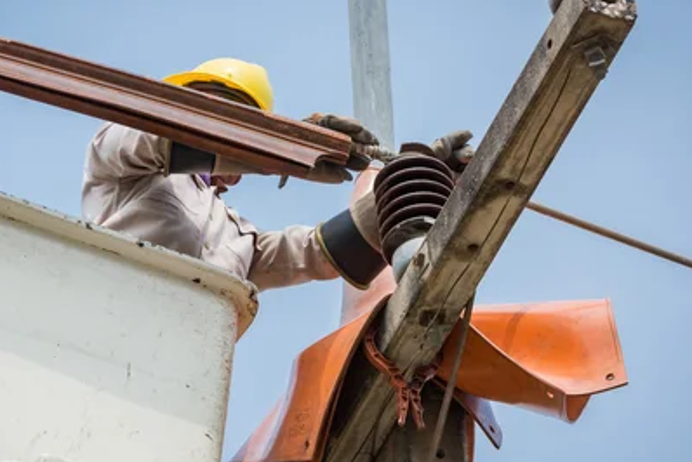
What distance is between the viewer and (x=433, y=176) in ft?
15.0

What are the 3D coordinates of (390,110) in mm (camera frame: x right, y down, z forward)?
(120, -326, 5305)

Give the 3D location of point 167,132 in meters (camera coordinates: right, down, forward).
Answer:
(-0.42, -0.23, 4.61)

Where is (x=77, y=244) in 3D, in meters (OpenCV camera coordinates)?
(-0.58, 0.03, 4.20)

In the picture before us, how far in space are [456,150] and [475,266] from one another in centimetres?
62

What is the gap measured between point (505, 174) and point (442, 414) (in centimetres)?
65

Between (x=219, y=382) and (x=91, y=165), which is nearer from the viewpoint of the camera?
(x=219, y=382)

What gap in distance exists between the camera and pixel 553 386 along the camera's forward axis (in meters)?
4.43

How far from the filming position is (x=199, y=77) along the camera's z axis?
562 centimetres

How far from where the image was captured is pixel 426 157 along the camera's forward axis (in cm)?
459

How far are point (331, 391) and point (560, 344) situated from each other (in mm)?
546

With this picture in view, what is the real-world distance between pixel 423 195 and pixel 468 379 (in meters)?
0.45

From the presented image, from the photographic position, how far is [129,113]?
14.9 feet

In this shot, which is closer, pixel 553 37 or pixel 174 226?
pixel 553 37

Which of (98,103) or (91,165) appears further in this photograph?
(91,165)

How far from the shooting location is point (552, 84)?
3.93m

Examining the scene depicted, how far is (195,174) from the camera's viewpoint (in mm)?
5315

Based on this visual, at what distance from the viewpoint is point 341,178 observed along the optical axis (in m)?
4.78

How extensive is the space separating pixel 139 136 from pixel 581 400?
141cm

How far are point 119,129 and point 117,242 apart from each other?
1.06m

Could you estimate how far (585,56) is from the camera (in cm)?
390
